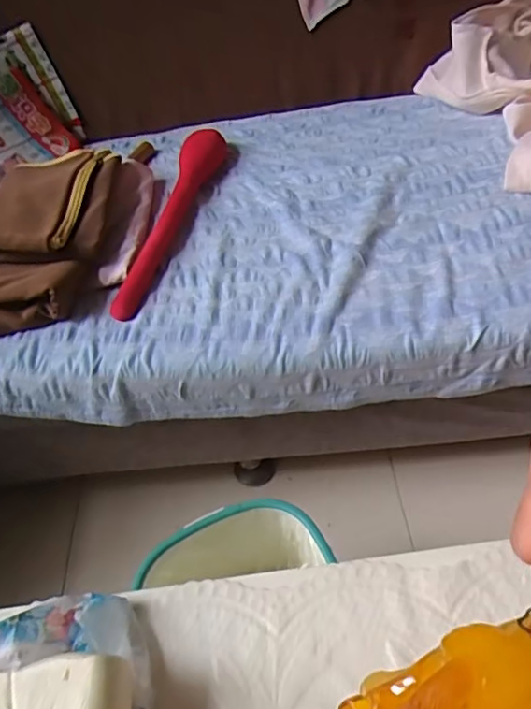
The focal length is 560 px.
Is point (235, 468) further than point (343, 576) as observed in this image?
Yes

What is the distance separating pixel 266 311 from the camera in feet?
2.64

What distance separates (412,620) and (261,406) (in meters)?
0.46

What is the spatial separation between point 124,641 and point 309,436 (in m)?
0.58

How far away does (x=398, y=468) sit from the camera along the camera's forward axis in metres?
1.04

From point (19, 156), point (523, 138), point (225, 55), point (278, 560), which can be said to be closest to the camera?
point (278, 560)

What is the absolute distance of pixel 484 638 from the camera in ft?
0.76

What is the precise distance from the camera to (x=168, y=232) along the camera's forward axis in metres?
0.94

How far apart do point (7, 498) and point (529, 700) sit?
36.57 inches

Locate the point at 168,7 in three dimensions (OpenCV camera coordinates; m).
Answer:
(-0.222, -0.799, 1.293)

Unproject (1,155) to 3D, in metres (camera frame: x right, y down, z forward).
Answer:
(-0.536, -0.404, 1.143)

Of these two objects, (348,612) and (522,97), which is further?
(522,97)

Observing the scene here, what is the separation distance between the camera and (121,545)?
0.98 m

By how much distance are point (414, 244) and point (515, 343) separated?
0.22m

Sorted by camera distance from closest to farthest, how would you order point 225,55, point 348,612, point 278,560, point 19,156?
1. point 348,612
2. point 278,560
3. point 19,156
4. point 225,55

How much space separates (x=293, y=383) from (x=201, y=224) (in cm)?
35.3

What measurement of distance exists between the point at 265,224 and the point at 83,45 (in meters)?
0.87

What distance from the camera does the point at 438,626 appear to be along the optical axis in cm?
38.3

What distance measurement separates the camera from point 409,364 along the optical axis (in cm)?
76.7

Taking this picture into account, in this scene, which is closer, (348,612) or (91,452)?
(348,612)

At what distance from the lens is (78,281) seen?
837 mm

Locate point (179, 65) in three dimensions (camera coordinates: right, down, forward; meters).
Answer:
(-0.220, -0.736, 1.431)

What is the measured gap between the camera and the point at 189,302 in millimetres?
837
